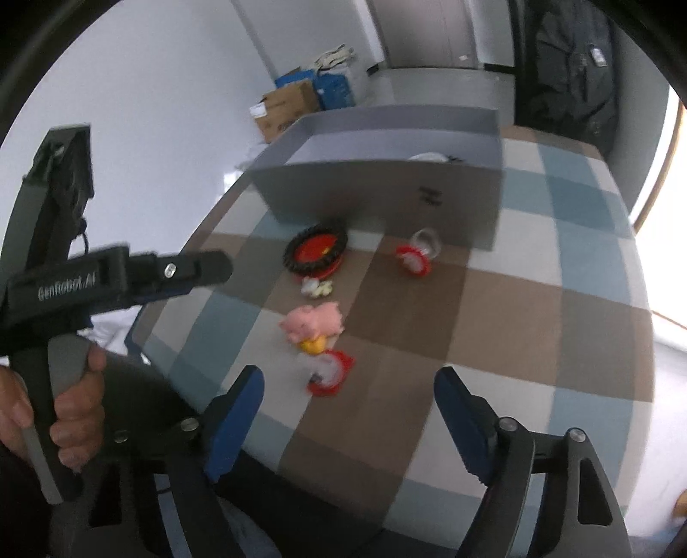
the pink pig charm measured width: 19 mm
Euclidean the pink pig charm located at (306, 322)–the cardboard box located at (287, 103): 1116 mm
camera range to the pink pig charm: 140 mm
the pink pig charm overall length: 35 mm
